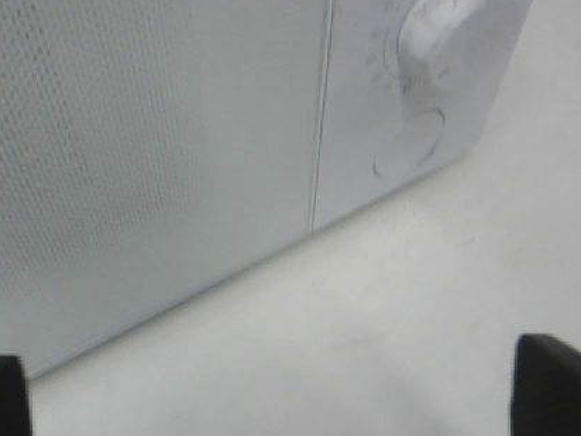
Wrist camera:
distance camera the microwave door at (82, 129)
In camera coordinates, the microwave door at (82, 129) has a depth of 18.3 centimeters.
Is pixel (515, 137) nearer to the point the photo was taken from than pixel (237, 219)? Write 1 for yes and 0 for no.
0
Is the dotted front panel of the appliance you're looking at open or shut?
It looks shut, sitting flush with the panel beside it.
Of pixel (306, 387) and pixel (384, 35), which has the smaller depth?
Between pixel (306, 387) and pixel (384, 35), the one closer to the camera is pixel (384, 35).
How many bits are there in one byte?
Eight bits
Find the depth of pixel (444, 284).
Seen from the camera, pixel (444, 284) lies at a depth of 31.3 centimeters.
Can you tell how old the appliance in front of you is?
No, I can't tell its age from this photo.
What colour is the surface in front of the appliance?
White or off-white
